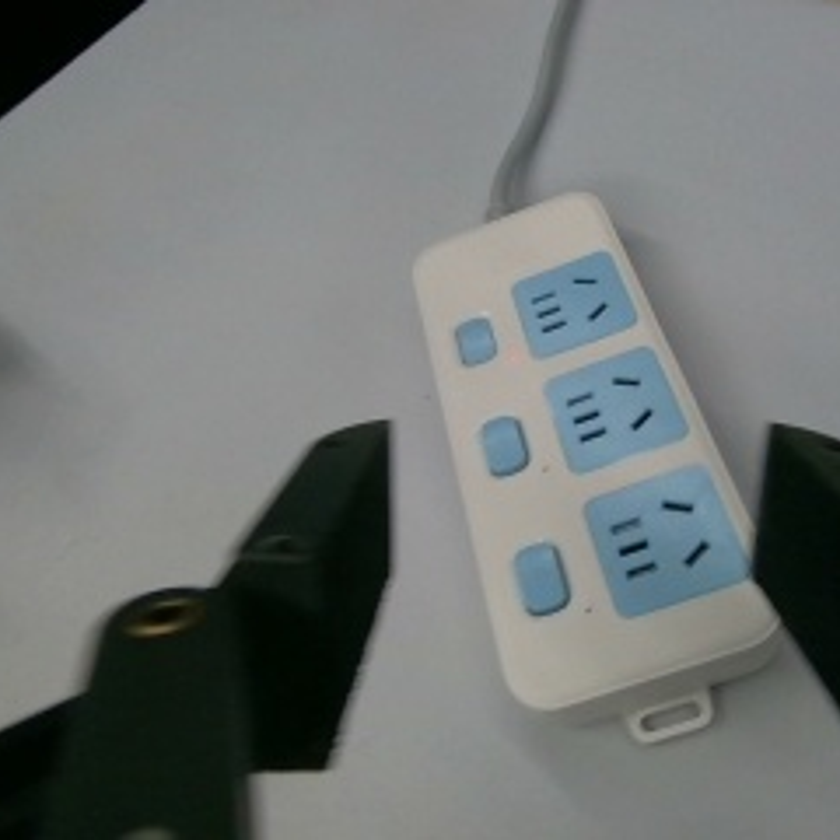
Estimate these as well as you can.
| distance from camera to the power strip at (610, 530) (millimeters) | 198 |
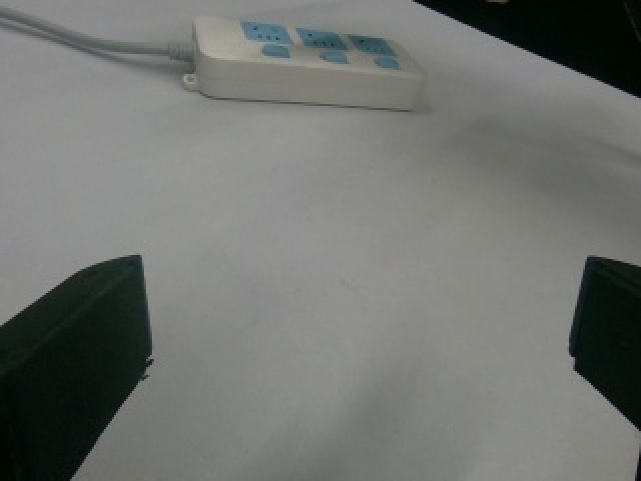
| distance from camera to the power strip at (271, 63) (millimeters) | 281 |
